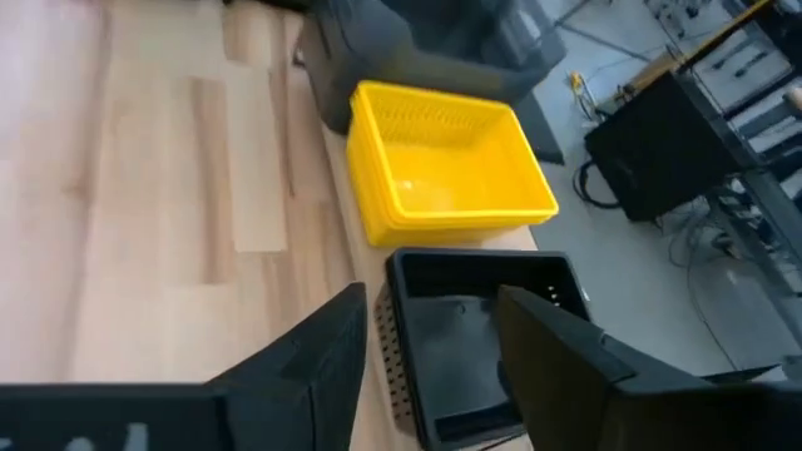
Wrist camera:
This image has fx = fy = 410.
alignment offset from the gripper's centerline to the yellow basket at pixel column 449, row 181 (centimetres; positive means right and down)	[3.8, 4.3]
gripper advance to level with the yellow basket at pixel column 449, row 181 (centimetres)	29.6
